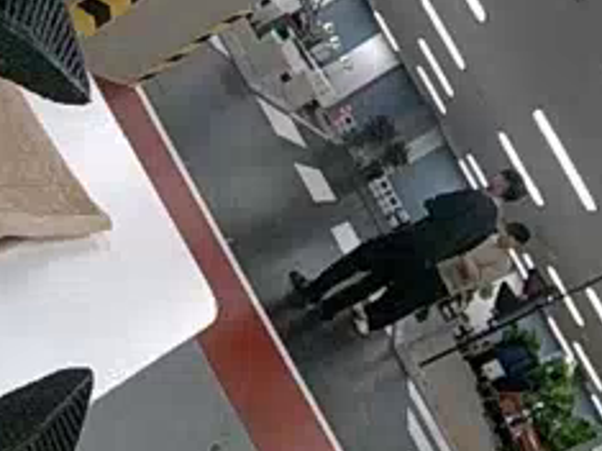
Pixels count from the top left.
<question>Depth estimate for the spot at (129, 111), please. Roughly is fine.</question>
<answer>3.0 m</answer>
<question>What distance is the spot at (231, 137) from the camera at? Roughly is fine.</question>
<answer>4.8 m</answer>
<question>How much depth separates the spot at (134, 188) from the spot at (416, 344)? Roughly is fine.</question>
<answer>7.0 m</answer>
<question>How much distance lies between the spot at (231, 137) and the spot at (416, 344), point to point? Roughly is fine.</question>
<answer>4.2 m</answer>
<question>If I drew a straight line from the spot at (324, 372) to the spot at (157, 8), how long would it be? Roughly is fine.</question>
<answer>2.4 m</answer>
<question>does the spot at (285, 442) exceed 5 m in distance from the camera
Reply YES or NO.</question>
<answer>NO</answer>
